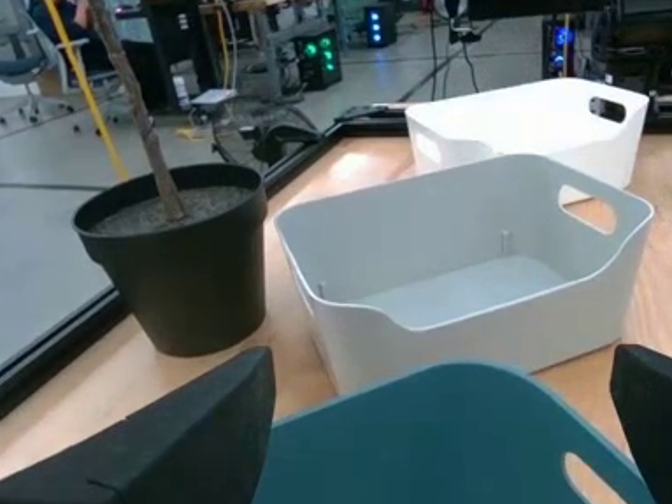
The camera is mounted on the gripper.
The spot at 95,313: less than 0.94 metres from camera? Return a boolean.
true

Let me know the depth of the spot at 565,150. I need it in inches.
It's roughly 18.5 inches from the lens.

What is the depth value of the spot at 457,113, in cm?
Estimated at 56.8 centimetres.

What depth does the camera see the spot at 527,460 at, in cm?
Around 20.3 centimetres.

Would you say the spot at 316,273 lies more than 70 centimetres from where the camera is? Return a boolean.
false

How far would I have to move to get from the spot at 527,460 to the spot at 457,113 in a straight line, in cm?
They're about 42.8 centimetres apart.

